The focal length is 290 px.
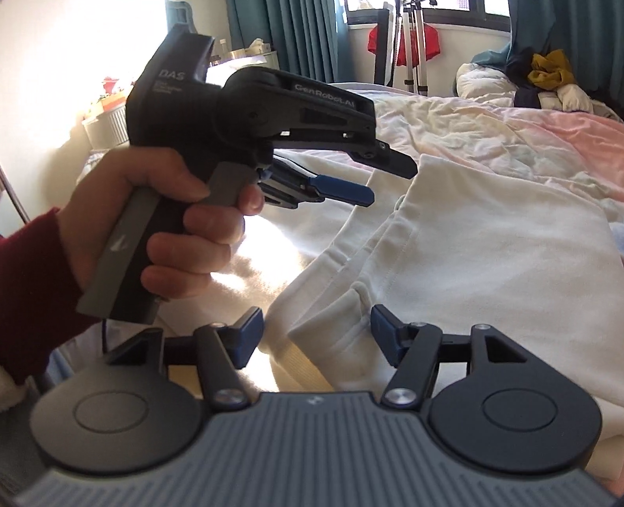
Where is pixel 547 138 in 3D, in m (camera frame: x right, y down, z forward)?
(0.441, -0.210, 0.384)

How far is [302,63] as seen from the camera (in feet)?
5.292

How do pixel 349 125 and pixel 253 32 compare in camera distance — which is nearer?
pixel 349 125

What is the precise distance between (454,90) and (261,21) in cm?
133.8

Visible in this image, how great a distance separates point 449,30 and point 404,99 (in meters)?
1.141

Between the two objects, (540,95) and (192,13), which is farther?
(192,13)

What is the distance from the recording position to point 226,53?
4.927ft

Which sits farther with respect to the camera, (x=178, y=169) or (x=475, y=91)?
(x=475, y=91)

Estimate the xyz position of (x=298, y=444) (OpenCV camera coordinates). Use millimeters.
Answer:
(-3, 34, 45)

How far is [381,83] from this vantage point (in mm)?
901

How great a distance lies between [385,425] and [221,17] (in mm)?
2308

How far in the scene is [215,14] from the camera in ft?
4.702

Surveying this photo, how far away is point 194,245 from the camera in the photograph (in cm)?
14.3

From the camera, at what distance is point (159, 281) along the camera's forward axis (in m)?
0.134

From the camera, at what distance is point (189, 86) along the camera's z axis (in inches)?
5.12

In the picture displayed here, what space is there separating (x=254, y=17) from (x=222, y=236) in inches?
82.52

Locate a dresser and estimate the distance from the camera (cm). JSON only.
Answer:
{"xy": [107, 116], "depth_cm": 89.2}

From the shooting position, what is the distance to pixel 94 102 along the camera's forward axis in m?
0.996
